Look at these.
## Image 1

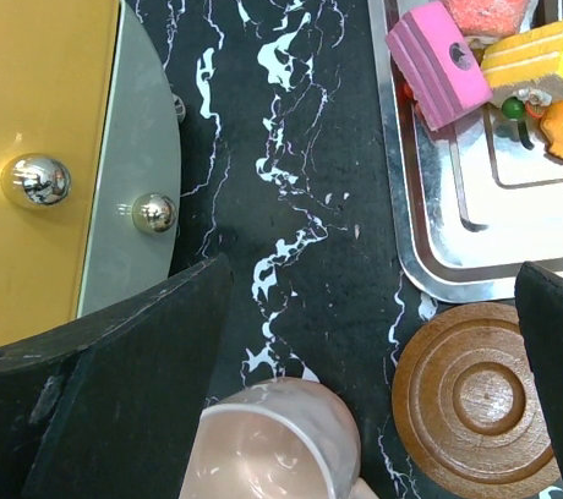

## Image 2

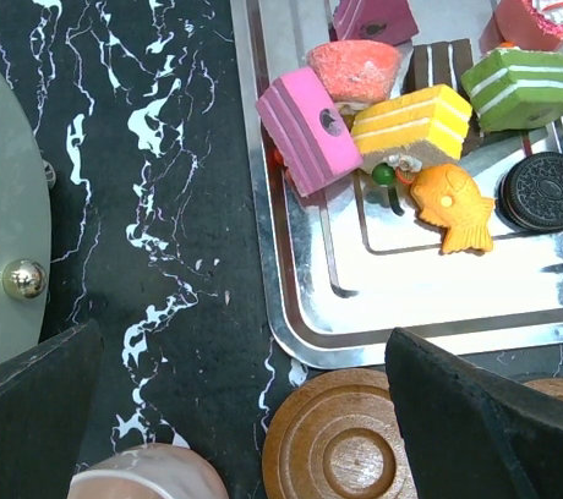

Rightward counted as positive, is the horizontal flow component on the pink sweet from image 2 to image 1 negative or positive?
Positive
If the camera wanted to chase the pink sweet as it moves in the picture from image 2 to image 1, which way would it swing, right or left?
Right
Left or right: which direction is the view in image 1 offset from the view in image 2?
Left
